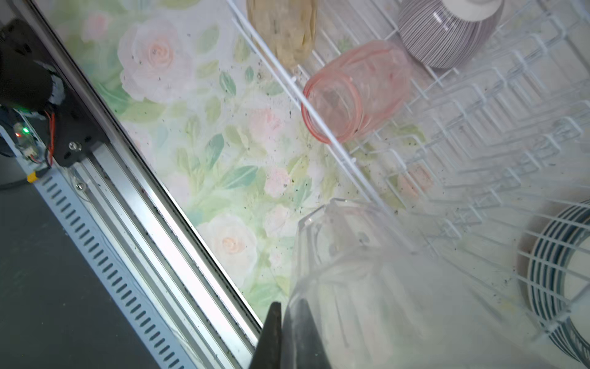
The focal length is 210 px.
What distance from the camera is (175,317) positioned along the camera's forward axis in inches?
11.15

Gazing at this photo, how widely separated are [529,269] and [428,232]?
122 mm

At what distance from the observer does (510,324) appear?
0.918ft

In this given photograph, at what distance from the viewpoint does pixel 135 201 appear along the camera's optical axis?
289 mm

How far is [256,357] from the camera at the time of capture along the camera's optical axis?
2.47 inches

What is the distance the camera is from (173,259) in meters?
0.287

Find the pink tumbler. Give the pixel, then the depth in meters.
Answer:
[357, 92], 0.167 meters

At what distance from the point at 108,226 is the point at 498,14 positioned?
1.727ft

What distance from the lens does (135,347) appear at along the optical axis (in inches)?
11.14

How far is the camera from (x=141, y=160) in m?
0.289

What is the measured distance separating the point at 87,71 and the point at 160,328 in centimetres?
35.1

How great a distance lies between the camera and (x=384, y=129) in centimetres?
28.6

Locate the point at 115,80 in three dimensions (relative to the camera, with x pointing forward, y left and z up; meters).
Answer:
(0.290, 0.244, 0.152)

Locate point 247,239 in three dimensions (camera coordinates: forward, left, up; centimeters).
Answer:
(28.5, 5.7, -5.7)

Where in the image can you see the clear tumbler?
[351,271]

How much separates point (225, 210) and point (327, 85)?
19.5 centimetres
